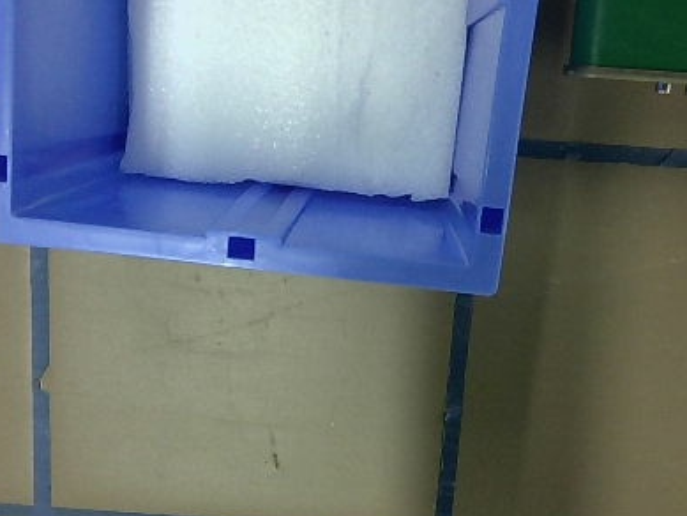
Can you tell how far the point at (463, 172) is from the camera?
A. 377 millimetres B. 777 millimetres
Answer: A
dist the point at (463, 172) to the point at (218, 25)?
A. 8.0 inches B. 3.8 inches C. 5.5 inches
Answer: C
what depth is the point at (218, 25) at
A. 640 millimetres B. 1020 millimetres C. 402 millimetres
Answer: C
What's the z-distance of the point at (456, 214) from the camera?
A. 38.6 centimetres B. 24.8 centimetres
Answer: A
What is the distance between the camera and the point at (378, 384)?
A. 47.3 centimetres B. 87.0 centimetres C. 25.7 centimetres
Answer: A
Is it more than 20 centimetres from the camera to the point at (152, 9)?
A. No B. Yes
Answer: B
